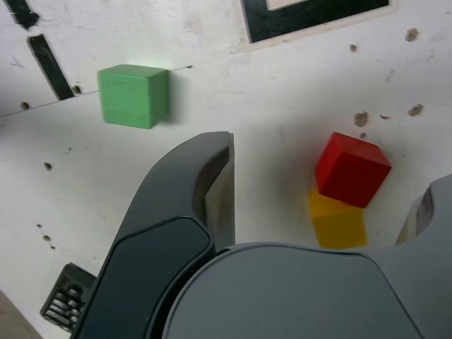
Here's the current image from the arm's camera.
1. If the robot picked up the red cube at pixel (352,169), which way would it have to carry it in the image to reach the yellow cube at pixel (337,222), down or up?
down
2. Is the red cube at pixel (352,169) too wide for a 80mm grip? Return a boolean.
false
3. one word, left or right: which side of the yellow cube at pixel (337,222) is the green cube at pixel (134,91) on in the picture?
left
